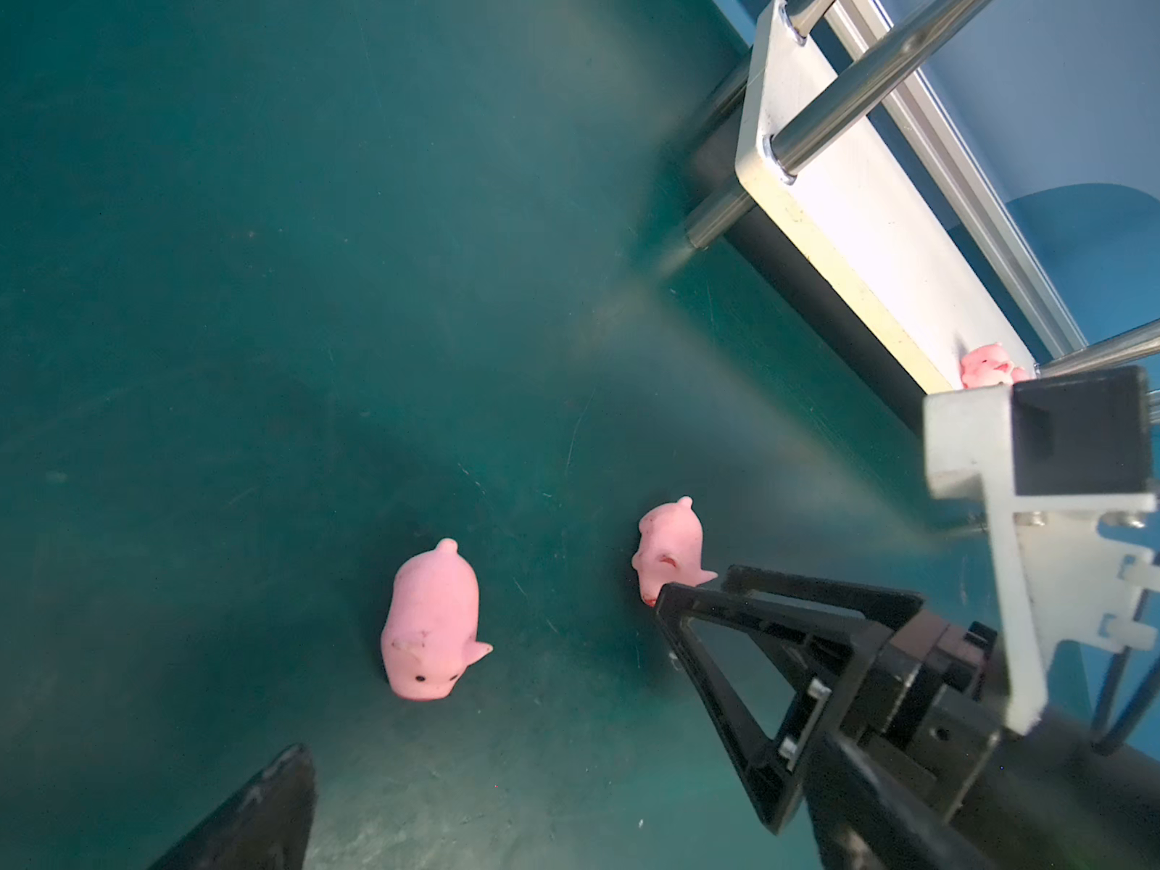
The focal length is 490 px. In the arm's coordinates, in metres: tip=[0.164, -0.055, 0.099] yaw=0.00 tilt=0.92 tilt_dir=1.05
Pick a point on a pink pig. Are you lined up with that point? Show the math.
Pink pig: pixel (430, 644)
Spot straight below the gripper: (404, 706)
Offset right in the image ~ -0.001 m
Offset up in the image ~ 0.019 m
Image right, in the arm's axes = (cos(yaw), sin(yaw)) = (cos(0.00), sin(0.00)) = (1.000, 0.000)
Image up, in the arm's axes = (-sin(yaw), cos(yaw)) = (0.000, 1.000)
Move = offset right * image right + offset up * image up = -0.001 * (1.000, 0.000) + 0.019 * (0.000, 1.000) = (-0.001, 0.019) m
Goal = tip + move = (0.164, -0.055) + (-0.001, 0.019) = (0.163, -0.036) m
Distance to move = sqrt((-0.001)**2 + 0.019**2) = 0.019 m
Lined up (within 0.02 m)? 0.019 < 0.02, so yes
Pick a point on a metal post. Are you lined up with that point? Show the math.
Metal post: pixel (898, 52)
Spot straight below the gripper: (404, 706)
Offset right in the image ~ 0.167 m
Offset up in the image ~ 0.263 m
Image right, in the arm's axes = (cos(yaw), sin(yaw)) = (cos(0.00), sin(0.00)) = (1.000, 0.000)
Image up, in the arm's axes = (-sin(yaw), cos(yaw)) = (0.000, 1.000)
Move = offset right * image right + offset up * image up = 0.167 * (1.000, 0.000) + 0.263 * (0.000, 1.000) = (0.167, 0.263) m
Goal = tip + move = (0.164, -0.055) + (0.167, 0.263) = (0.331, 0.208) m
Distance to move = sqrt(0.167**2 + 0.263**2) = 0.312 m
Lined up (within 0.02 m)? 0.312 >= 0.02, so no
